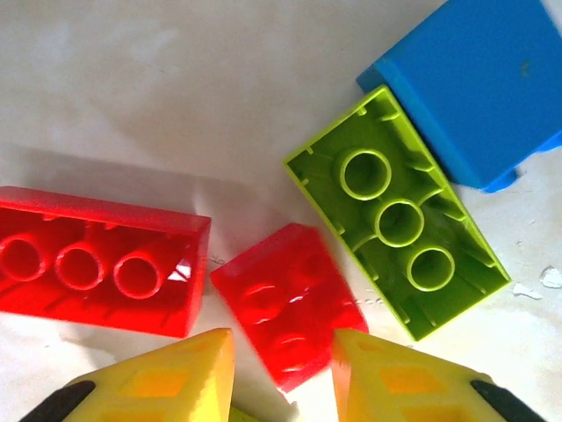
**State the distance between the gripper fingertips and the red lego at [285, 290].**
1.6 cm.

